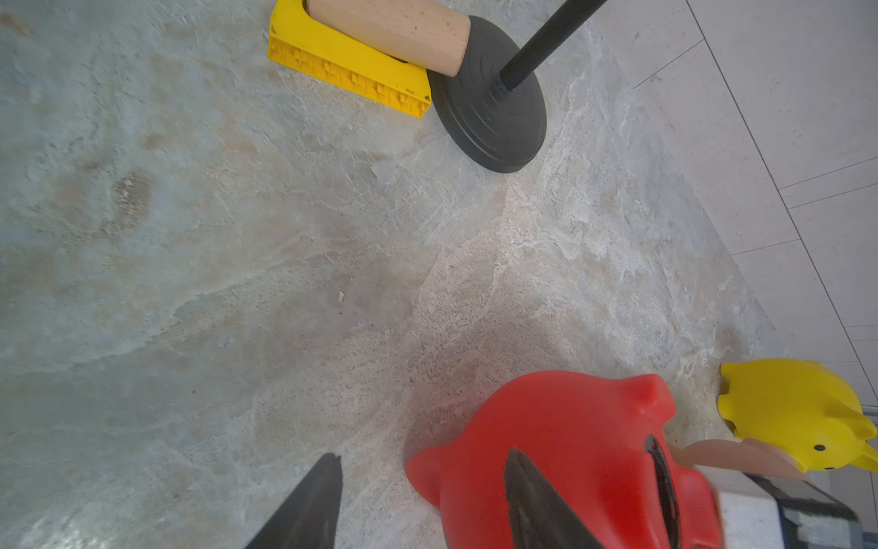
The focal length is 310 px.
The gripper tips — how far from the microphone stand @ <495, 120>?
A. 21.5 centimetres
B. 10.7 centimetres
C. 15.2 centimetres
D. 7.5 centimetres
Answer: A
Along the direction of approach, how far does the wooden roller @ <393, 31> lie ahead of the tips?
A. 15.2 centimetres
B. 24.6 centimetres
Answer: A
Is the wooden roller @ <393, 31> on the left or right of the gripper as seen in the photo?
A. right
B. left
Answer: B
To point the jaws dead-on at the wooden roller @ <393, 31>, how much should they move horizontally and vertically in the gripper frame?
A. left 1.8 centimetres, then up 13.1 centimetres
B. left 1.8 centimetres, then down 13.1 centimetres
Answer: A
